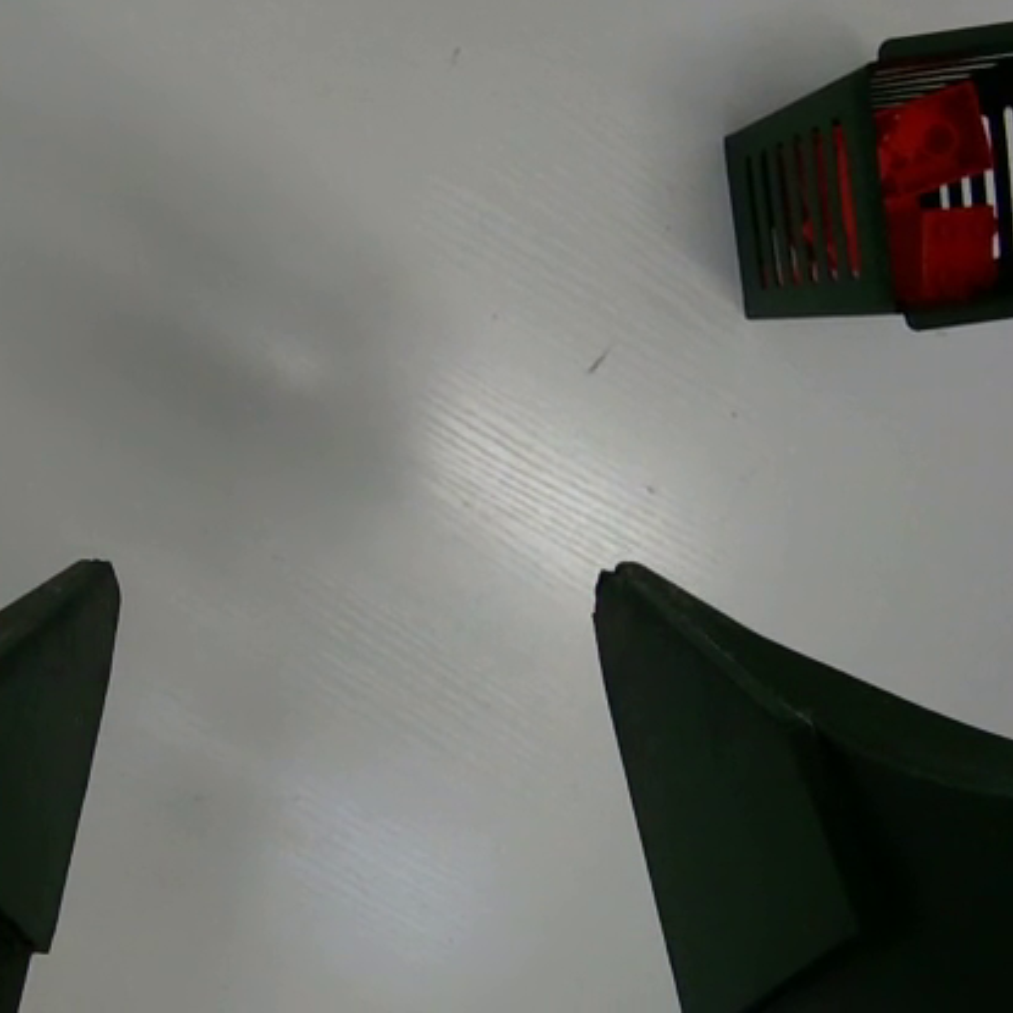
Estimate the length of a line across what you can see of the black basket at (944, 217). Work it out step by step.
Real span ≈ 8.4 cm
Edge pixels: (921, 38), (958, 324)
Span in the image = √((958 - 921)² + (324 - 38)²) = 288 px
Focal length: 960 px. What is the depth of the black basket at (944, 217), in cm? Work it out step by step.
Distance from the camera = focal length × real span / span in the image = 960 × 8.4 / 288 = 28.0 cm
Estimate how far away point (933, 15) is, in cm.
38.1
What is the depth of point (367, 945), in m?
0.413
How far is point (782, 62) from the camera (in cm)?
38.1
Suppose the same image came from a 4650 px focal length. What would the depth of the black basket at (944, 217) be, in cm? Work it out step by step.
Distance from the camera = focal length × real span / span in the image = 4650 × 8.4 / 288 = 135.6 cm
